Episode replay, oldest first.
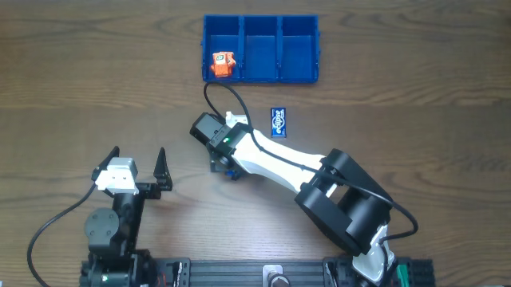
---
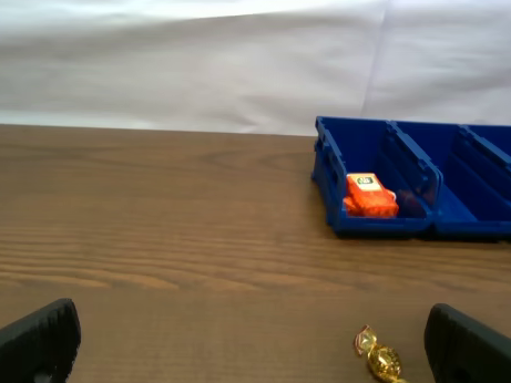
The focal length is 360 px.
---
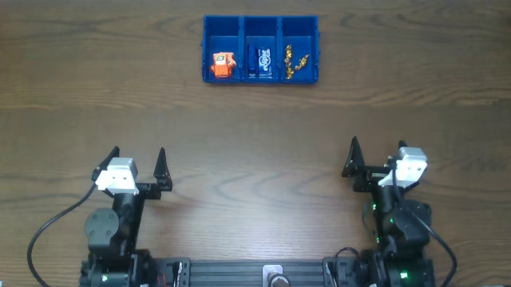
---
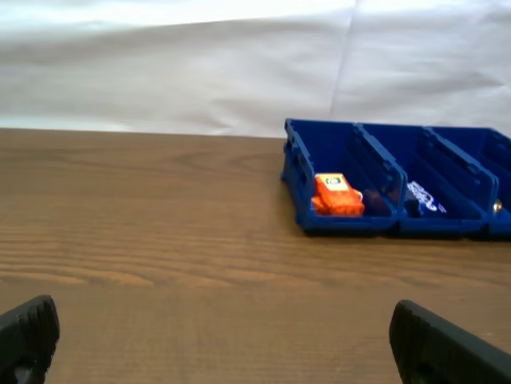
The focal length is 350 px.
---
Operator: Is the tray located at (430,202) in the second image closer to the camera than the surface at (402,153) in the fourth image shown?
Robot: yes
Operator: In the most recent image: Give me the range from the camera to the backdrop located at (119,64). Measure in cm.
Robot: 52.1 centimetres
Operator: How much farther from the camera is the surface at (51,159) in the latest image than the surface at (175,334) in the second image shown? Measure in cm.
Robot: 20.6 centimetres
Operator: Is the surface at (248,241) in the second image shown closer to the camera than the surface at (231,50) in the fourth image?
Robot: yes
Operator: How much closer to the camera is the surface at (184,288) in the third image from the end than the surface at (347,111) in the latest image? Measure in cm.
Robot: 27.6 centimetres
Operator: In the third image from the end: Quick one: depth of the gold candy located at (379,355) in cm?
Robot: 26.5 centimetres
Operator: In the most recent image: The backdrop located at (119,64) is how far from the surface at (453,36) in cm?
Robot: 51.1 centimetres
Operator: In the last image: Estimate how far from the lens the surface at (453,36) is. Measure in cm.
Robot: 55.3 centimetres
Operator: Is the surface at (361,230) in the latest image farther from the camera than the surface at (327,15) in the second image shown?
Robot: no
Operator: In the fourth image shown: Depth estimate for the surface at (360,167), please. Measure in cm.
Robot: 44.6 centimetres
